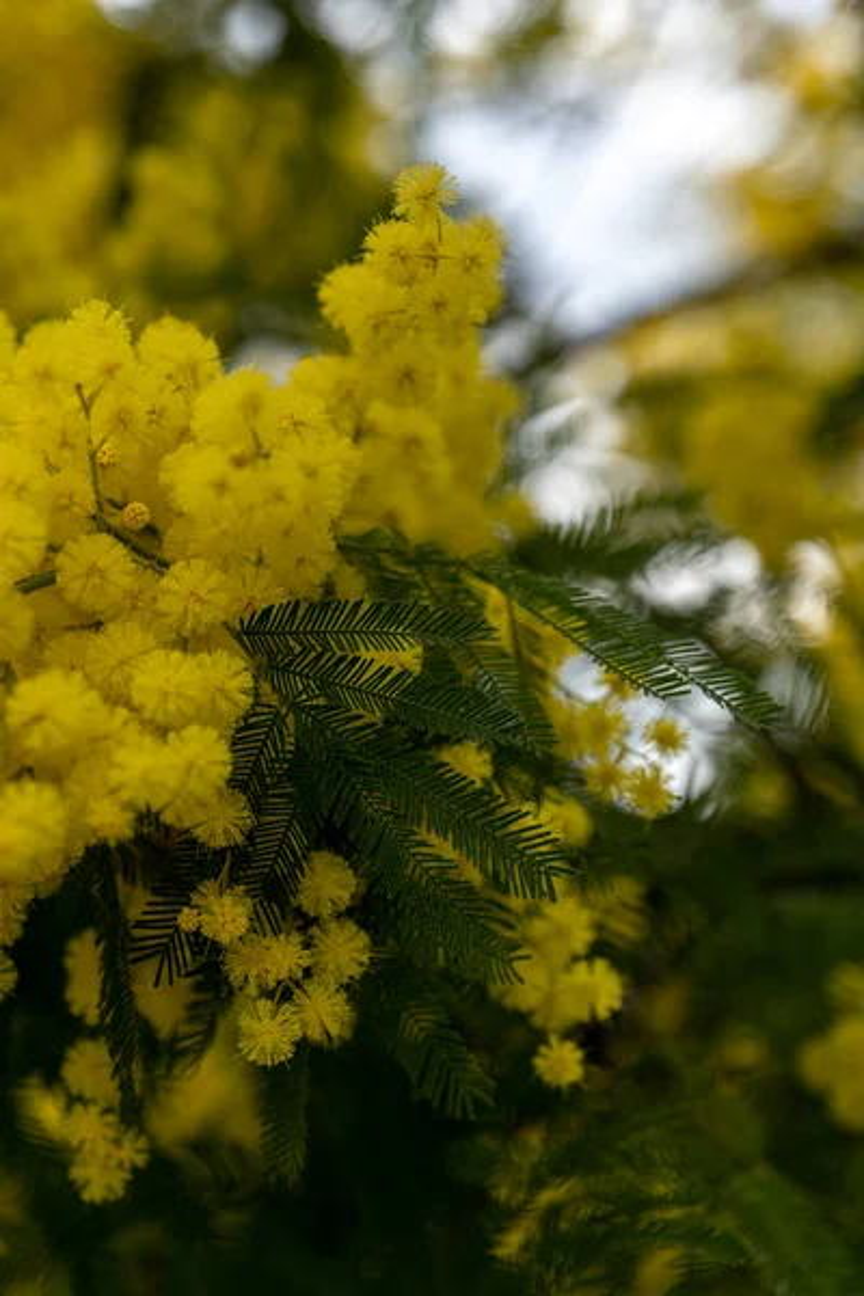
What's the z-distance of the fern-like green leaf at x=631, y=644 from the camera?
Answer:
About 31.5 cm.
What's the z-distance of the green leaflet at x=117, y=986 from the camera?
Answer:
About 30.2 cm.
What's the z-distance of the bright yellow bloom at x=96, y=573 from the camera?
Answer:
About 29.3 cm.
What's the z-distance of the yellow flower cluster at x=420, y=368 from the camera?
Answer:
About 32.7 cm.
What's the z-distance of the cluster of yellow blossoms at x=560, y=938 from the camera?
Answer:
About 32.2 cm.
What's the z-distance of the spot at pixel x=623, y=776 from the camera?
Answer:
About 33.1 cm.
